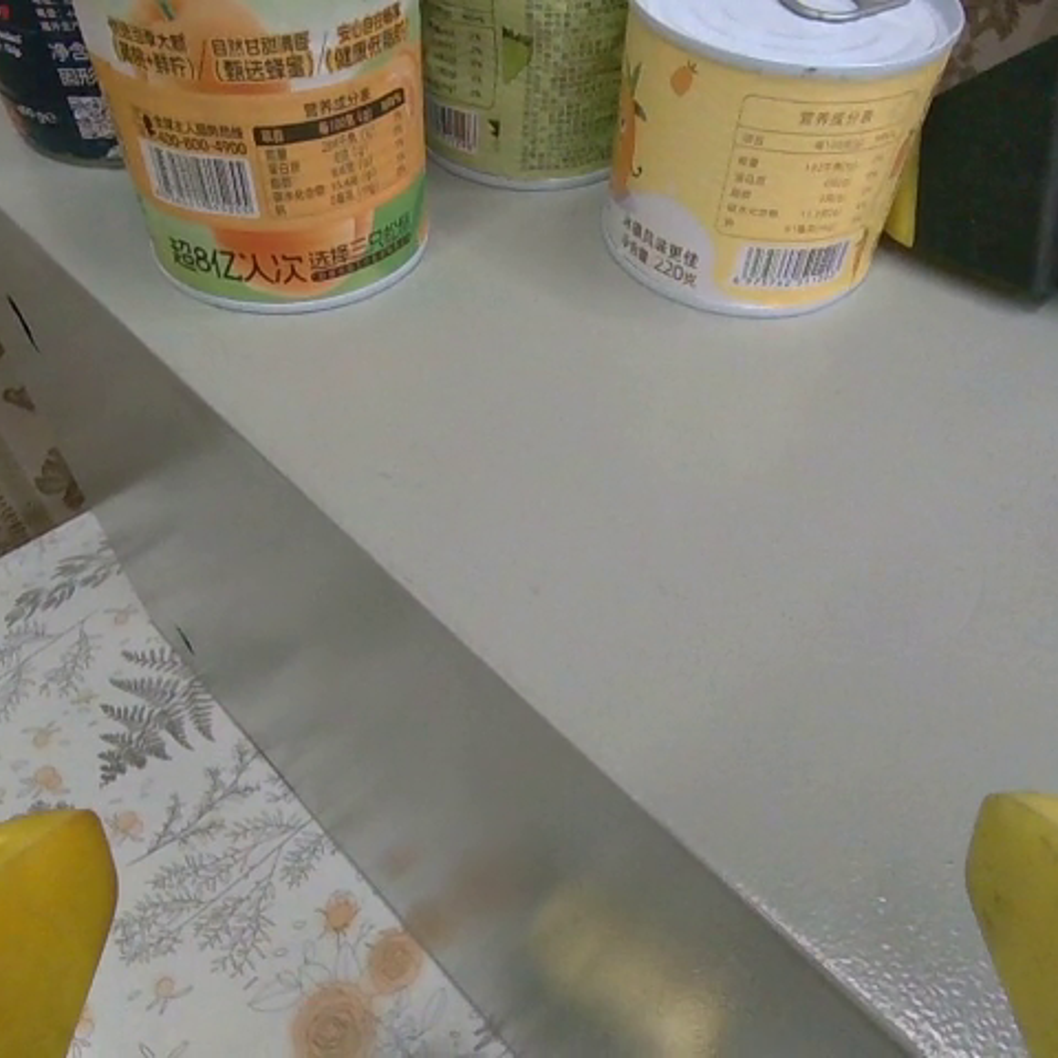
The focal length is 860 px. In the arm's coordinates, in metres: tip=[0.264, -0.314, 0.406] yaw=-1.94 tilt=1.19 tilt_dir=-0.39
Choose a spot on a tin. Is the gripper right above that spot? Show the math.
Tin: at (772, 115)
Spot straight below the gripper: (527, 952)
Error right in the picture ≈ 0.051 m
Error up in the picture ≈ 0.148 m
Picture right, in the arm's axes = (cos(yaw), sin(yaw)) = (cos(-1.94), sin(-1.94)) = (-0.361, -0.933)
Picture up, in the arm's axes = (-sin(yaw), cos(yaw)) = (0.933, -0.361)
Move = error right * picture right + error up * picture up = 0.051 * (-0.361, -0.933) + 0.148 * (0.933, -0.361) = (0.120, -0.101) m
Goal = tip + move = (0.264, -0.314) + (0.120, -0.101) = (0.384, -0.415) m
Distance to move = sqrt(0.120^2 + (-0.101)^2) = 0.157 m
Lined up (within 0.02 m)? 0.157 >= 0.02, so no
